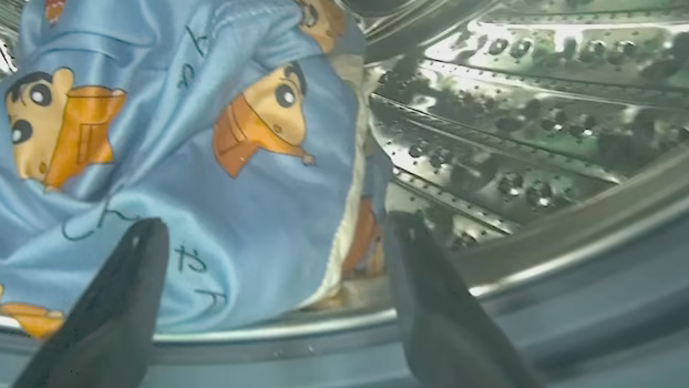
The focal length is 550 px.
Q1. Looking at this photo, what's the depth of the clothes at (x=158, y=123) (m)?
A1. About 0.142 meters.

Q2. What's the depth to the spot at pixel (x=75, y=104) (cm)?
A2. Estimated at 14.5 centimeters.

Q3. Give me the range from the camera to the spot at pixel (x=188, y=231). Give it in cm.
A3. It's roughly 13.9 centimeters from the lens.

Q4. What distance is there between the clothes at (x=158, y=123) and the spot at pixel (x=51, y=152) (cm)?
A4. roughly 3.1 centimeters

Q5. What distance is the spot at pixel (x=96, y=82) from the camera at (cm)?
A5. I'd estimate 14.7 centimeters.

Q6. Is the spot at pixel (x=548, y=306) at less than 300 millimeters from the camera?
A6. Yes

